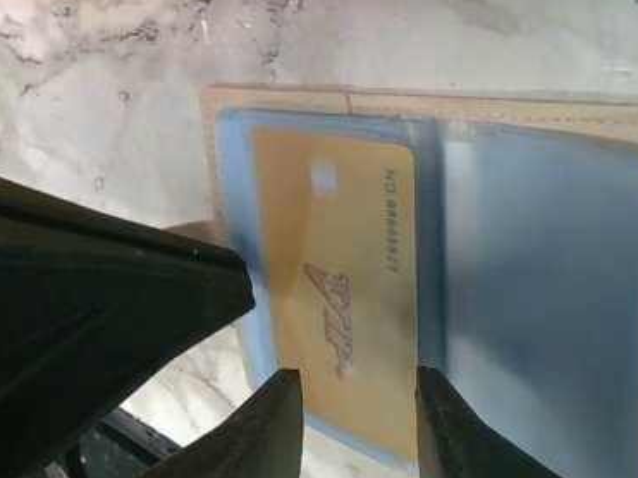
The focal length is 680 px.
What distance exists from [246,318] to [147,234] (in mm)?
50

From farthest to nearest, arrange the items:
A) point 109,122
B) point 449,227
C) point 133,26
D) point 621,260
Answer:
1. point 109,122
2. point 133,26
3. point 449,227
4. point 621,260

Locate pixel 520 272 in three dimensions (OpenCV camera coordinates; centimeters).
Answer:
(4.3, 0.7, 14.0)

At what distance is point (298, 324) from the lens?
19.5cm

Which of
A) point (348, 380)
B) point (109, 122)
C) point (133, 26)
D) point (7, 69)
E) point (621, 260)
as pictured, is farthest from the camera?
point (7, 69)

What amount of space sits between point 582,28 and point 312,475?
172mm

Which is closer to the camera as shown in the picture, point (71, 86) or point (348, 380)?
point (348, 380)

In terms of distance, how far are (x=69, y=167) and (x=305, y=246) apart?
0.137 metres

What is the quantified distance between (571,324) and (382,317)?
51 millimetres

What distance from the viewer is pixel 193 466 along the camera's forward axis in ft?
0.292

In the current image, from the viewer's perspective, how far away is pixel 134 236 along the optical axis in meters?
0.172

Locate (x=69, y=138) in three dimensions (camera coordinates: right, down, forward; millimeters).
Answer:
(-94, -38, 270)

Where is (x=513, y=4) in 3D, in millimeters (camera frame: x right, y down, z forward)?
(38, -46, 133)

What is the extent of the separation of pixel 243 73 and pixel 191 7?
0.025 m

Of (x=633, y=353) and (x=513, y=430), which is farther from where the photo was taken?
(x=513, y=430)

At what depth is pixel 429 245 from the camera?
6.14 inches

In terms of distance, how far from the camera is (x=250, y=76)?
0.191 metres

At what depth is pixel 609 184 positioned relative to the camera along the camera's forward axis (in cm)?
12.0

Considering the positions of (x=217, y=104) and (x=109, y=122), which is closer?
(x=217, y=104)

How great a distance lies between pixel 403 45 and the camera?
0.154 metres

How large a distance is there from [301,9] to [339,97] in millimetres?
23

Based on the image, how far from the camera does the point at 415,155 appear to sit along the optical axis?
0.149 m

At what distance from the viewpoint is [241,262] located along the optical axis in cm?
19.2
